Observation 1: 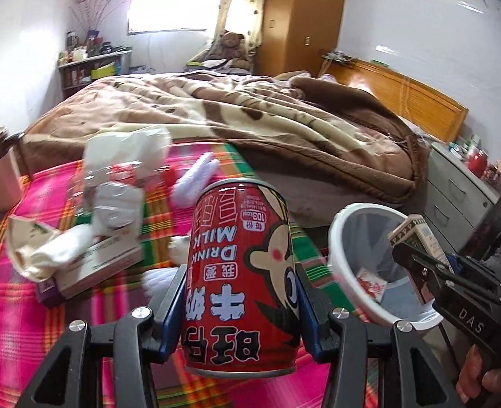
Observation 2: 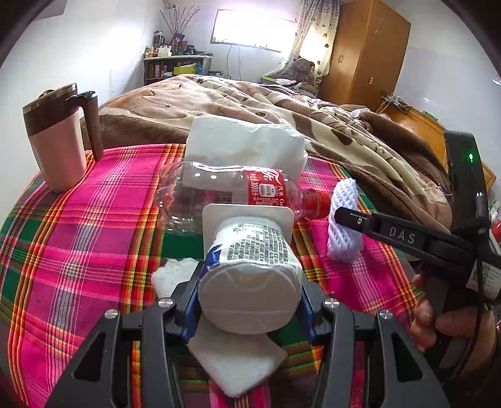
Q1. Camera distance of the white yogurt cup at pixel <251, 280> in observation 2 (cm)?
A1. 7.6 centimeters

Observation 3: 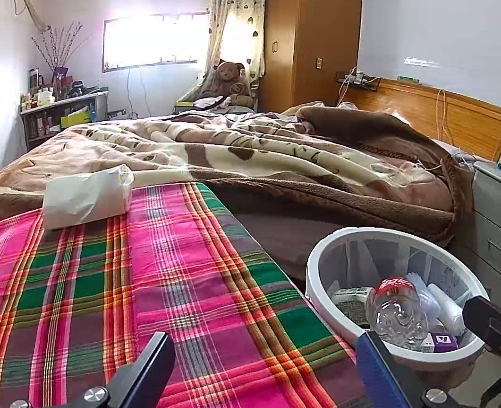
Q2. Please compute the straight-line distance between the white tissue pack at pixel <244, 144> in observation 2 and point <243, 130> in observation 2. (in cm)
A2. 2.1 centimeters

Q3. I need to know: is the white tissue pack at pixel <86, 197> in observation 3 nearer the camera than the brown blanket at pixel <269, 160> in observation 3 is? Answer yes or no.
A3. yes

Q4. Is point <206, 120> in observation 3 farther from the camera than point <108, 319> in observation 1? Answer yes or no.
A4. yes

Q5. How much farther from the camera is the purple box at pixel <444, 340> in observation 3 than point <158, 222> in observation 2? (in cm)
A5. 8.0 centimeters

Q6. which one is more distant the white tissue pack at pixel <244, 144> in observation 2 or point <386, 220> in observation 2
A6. the white tissue pack at pixel <244, 144> in observation 2

